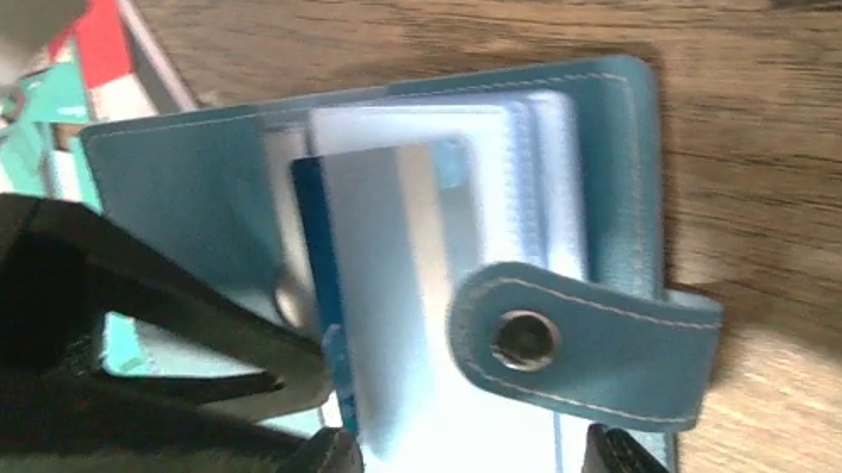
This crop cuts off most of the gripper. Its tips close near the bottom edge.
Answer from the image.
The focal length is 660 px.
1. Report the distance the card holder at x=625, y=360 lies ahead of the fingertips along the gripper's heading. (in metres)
about 0.014 m
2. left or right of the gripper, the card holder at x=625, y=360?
right
